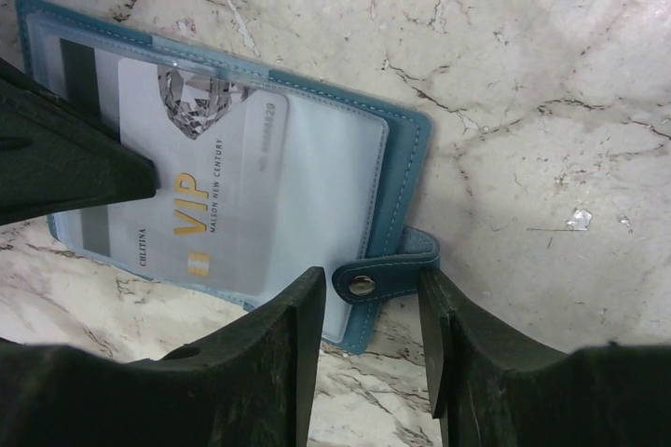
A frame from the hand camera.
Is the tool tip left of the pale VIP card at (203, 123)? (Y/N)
N

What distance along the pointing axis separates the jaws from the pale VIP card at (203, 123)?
Looks like 38 mm.

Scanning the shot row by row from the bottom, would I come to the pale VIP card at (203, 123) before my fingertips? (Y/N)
N.

